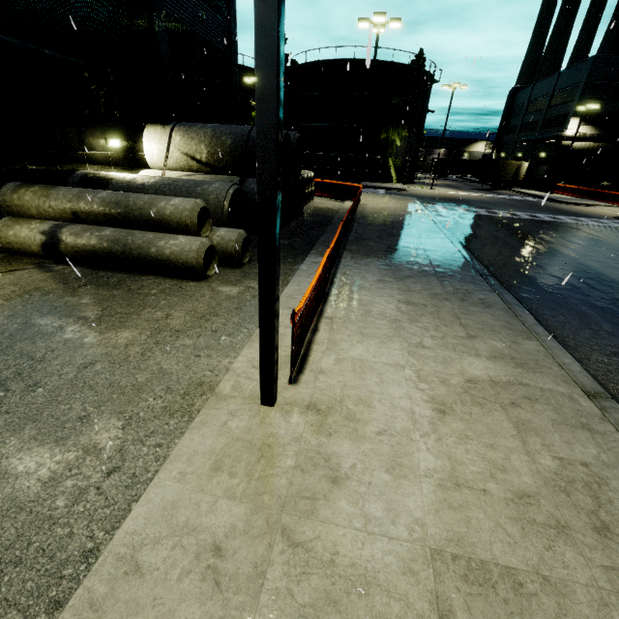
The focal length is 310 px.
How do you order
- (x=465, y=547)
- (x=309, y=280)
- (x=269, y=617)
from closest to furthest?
(x=269, y=617), (x=465, y=547), (x=309, y=280)

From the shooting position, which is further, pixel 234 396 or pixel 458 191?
pixel 458 191

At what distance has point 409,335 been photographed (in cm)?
558

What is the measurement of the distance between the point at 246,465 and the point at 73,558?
4.74 feet

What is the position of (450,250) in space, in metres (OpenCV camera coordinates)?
(5.02, -2.09, 11.04)

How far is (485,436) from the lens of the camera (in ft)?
11.8

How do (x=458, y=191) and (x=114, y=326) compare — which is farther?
(x=458, y=191)

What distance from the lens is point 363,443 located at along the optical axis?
3.41 meters

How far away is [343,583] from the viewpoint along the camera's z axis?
229 cm

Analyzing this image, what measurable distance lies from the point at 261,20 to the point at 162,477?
3851 mm

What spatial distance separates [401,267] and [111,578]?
8560mm

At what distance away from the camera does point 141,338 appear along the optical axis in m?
5.21

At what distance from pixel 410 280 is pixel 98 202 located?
26.9 feet

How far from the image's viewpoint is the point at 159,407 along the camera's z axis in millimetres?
3887

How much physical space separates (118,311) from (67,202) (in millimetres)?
4195

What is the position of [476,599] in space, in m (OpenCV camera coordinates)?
(1.21, 2.11, 2.25)

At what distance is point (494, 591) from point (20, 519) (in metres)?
3.89

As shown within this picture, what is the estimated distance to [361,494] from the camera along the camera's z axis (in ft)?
9.50

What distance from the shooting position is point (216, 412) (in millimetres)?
3682

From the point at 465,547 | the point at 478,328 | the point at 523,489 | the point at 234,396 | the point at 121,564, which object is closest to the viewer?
the point at 121,564

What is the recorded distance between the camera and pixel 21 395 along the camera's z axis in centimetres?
393

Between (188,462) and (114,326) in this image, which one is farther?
(114,326)

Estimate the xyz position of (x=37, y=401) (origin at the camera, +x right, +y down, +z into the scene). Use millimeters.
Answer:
(-3386, 1149, 3850)
